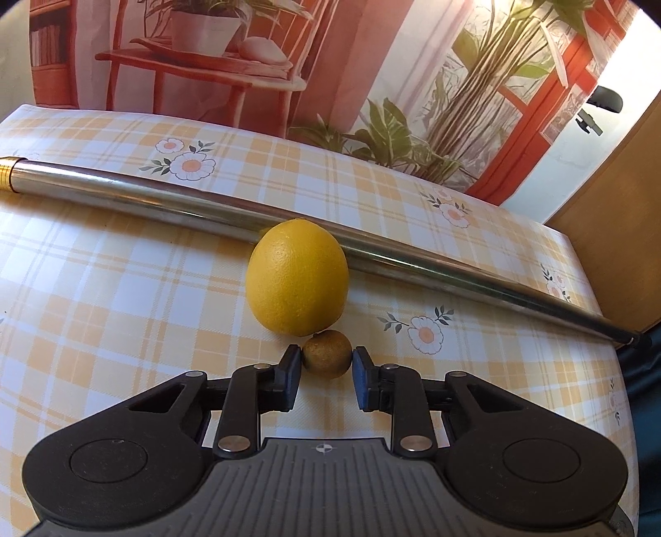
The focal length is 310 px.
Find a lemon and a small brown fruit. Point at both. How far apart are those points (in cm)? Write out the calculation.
Lemon: pixel (297, 274), depth ≈ 14.9 cm
Small brown fruit: pixel (326, 351), depth ≈ 14.5 cm
Offset across the image ≈ 3.9 cm
Depth offset = 14.9 - 14.5 = 0.4 cm
Total distance = √(offset across the image² + depth offset²) = √(3.9² + 0.4²) = 3.9 cm
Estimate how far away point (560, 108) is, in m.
0.411
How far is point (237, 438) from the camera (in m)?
0.061
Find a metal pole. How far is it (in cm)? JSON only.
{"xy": [239, 219], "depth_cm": 18.1}
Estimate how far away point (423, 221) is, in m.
0.287
